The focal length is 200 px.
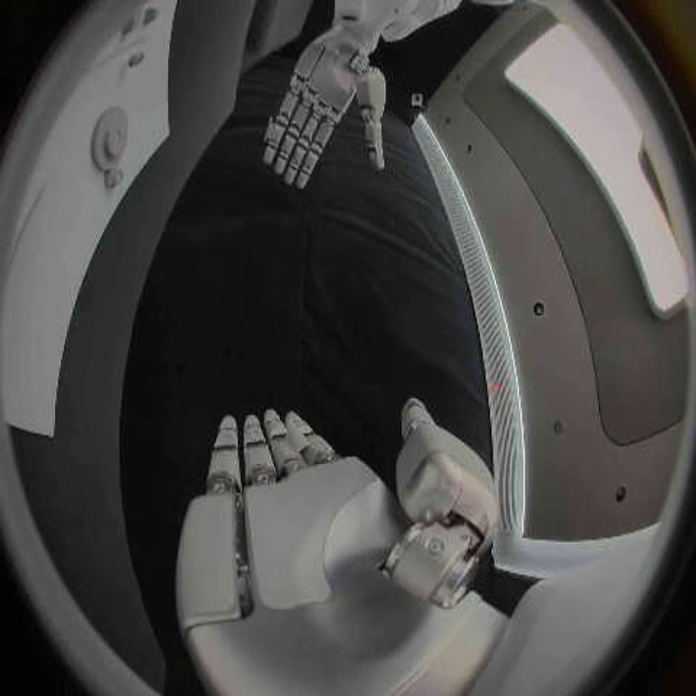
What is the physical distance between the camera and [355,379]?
30.76 inches

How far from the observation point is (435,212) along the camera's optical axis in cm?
144.9

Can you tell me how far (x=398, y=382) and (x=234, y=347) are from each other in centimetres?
68.7

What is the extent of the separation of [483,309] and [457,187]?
99.6 cm

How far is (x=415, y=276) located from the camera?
109.5 centimetres

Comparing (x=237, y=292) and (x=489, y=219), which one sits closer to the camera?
(x=237, y=292)

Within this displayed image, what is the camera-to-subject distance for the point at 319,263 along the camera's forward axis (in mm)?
827

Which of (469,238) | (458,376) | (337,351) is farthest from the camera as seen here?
(469,238)

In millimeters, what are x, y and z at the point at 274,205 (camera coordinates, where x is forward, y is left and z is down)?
(792, 327, -533)

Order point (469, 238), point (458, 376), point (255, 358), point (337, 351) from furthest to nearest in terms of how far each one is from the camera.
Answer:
point (469, 238)
point (458, 376)
point (337, 351)
point (255, 358)

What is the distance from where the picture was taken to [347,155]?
1.122 m

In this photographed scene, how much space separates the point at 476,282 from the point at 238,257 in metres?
1.620

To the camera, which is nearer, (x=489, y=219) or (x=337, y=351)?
(x=337, y=351)

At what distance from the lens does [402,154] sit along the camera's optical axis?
149.8 centimetres

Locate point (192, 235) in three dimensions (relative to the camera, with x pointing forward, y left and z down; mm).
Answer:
(586, 604, -353)

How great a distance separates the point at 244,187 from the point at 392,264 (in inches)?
32.78

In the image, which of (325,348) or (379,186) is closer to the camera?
(325,348)

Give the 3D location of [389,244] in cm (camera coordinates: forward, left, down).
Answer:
(106.1, -26.3, -47.7)

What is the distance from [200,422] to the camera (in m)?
0.496

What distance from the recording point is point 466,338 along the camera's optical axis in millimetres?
1190

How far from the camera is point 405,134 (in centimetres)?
171.3

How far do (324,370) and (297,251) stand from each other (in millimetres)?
425

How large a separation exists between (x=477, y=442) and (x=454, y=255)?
3.815ft
